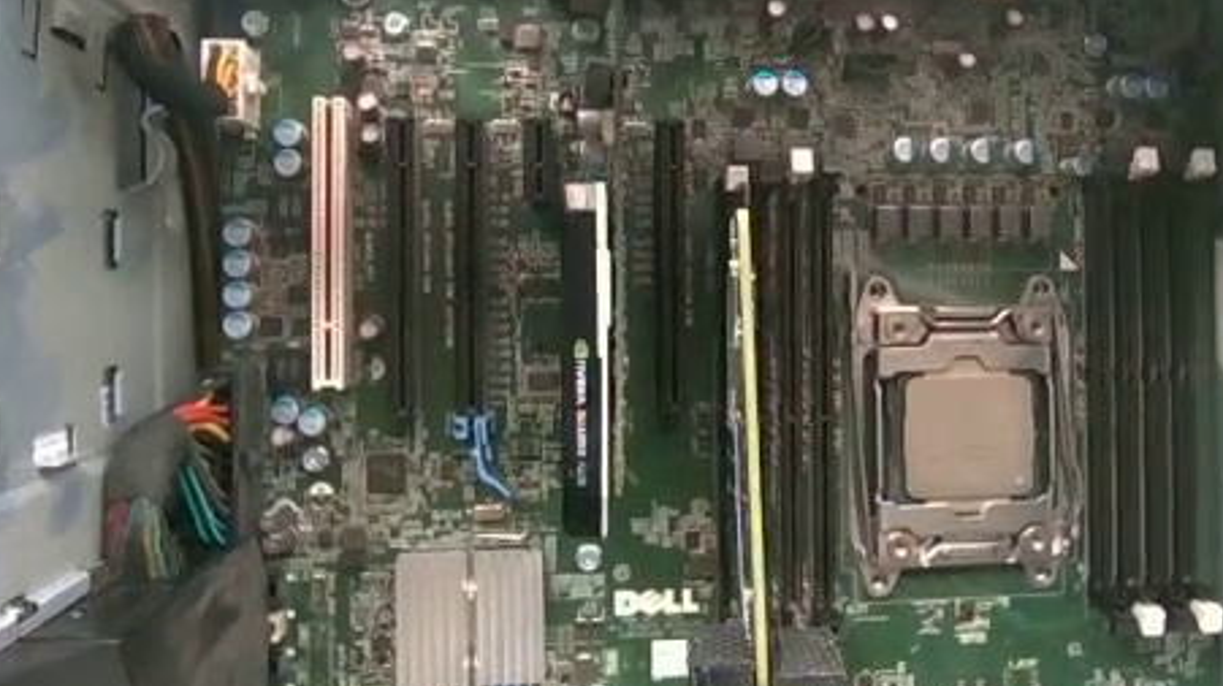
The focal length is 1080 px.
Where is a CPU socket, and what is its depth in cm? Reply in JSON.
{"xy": [969, 465], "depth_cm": 34.4}
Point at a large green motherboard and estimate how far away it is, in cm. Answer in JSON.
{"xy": [955, 115], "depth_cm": 35.3}
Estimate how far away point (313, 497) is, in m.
0.323
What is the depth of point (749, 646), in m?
0.156
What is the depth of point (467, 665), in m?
0.321
